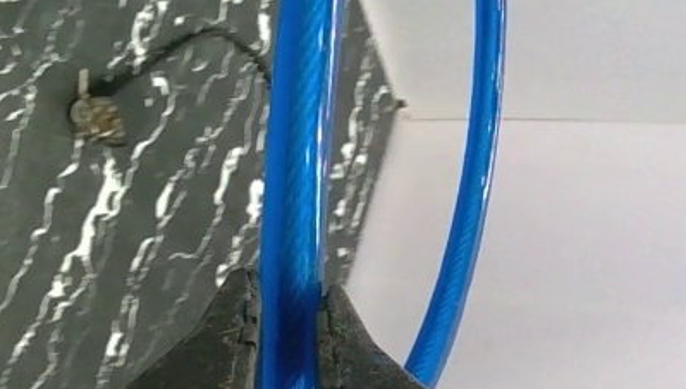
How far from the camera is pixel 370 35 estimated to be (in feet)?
2.78

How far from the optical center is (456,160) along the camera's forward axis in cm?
93.8

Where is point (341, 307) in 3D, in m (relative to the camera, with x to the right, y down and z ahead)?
(0.000, 0.019, 0.127)

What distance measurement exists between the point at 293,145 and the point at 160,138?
0.38m

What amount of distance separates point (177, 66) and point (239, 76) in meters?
0.08

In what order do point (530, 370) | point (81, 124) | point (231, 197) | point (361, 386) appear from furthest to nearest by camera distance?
point (530, 370)
point (231, 197)
point (81, 124)
point (361, 386)

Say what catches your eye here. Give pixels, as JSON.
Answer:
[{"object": "cable", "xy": [293, 186]}]

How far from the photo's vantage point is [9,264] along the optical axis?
37.6 centimetres

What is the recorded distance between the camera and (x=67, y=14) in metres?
0.40

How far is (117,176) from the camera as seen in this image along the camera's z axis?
0.45 meters

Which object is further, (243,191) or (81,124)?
(243,191)

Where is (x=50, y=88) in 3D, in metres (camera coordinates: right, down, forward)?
(-0.159, -0.057, 0.396)

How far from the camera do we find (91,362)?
441 millimetres

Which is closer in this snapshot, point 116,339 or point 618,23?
point 116,339

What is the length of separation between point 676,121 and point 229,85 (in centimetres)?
55.9

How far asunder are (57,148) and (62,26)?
6.7cm

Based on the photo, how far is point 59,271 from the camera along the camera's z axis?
41.1 cm

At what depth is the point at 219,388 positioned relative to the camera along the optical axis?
0.09m
